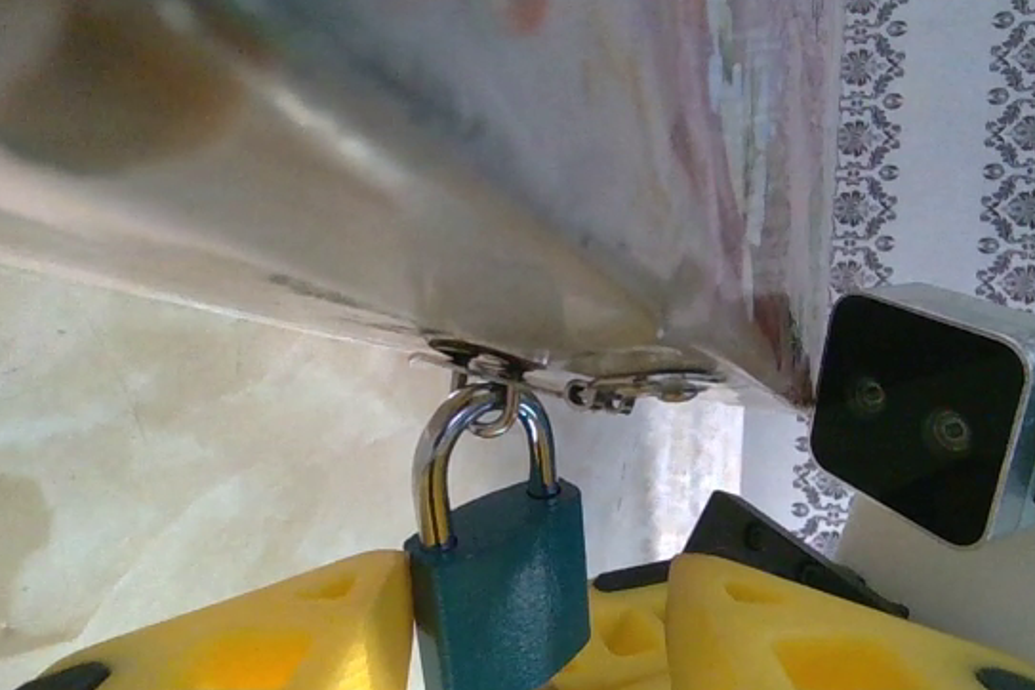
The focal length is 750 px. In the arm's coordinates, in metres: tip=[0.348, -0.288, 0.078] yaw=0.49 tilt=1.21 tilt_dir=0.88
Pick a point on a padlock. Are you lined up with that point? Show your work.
Padlock: pixel (496, 563)
Spot straight below the gripper: (526, 583)
Gap right in the picture ≈ -0.003 m
Gap up in the picture ≈ 0.004 m
Picture right, in the arm's axes = (cos(yaw), sin(yaw)) = (cos(0.49), sin(0.49)) = (0.882, 0.471)
Picture up, in the arm's axes = (-sin(yaw), cos(yaw)) = (-0.471, 0.882)
Move = gap right * picture right + gap up * picture up = -0.003 * (0.882, 0.471) + 0.004 * (-0.471, 0.882) = (-0.005, 0.002) m
Goal = tip + move = (0.348, -0.288) + (-0.005, 0.002) = (0.343, -0.286) m
Length of the move = sqrt((-0.005)^2 + 0.002^2) = 0.005 m
Lined up (within 0.02 m)? 0.005 < 0.02, so yes
